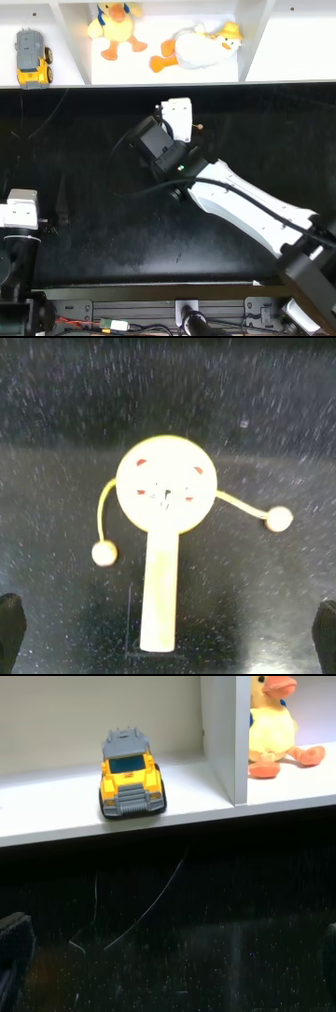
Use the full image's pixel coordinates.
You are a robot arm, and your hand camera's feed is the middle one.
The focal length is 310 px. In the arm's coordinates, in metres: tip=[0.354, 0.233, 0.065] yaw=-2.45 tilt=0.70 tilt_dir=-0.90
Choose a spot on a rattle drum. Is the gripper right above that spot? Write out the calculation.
Rattle drum: at (165, 487)
Spot straight below the gripper: (169, 594)
Error right in the image: about -0.003 m
Error up in the image: about 0.050 m
Image right, in the arm's axes = (cos(yaw), sin(yaw)) = (cos(-2.45), sin(-2.45)) = (-0.770, -0.638)
Image up, in the arm's axes = (-sin(yaw), cos(yaw)) = (0.638, -0.770)
Move = error right * image right + error up * image up = -0.003 * (-0.770, -0.638) + 0.050 * (0.638, -0.770) = (0.034, -0.037) m
New position = tip + move = (0.354, 0.233) + (0.034, -0.037) = (0.388, 0.196) m
Length of the move = sqrt(0.034^2 + (-0.037)^2) = 0.050 m
Lined up (within 0.02 m)? 0.050 >= 0.02, so no
